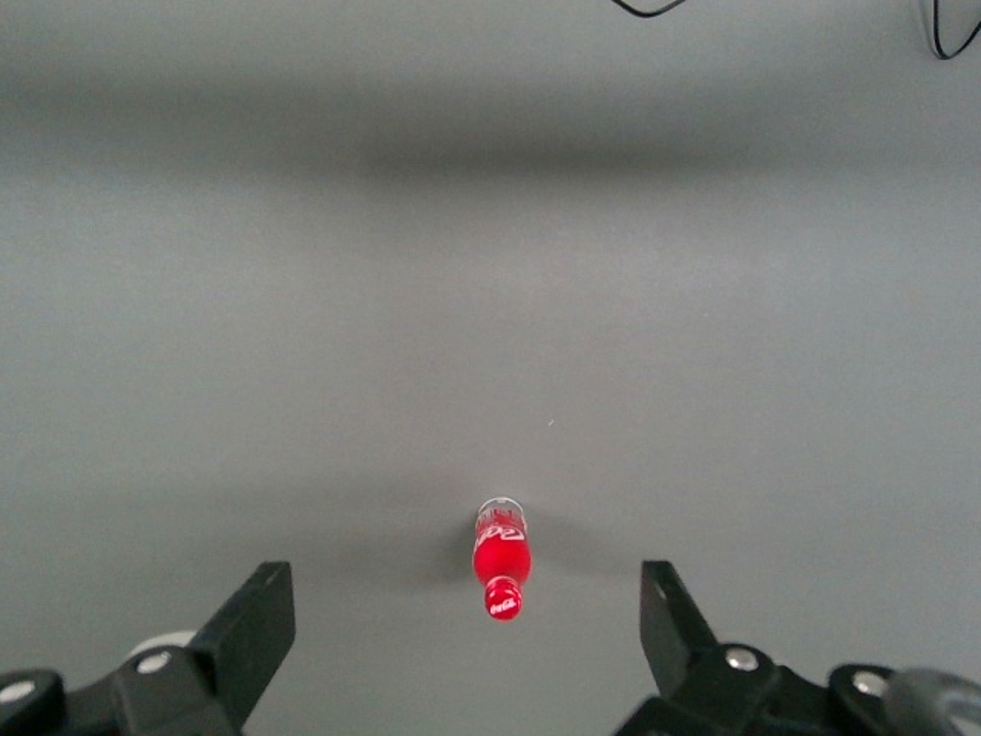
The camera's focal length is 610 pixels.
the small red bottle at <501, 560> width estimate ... 5 cm
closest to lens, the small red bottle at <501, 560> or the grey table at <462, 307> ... The small red bottle
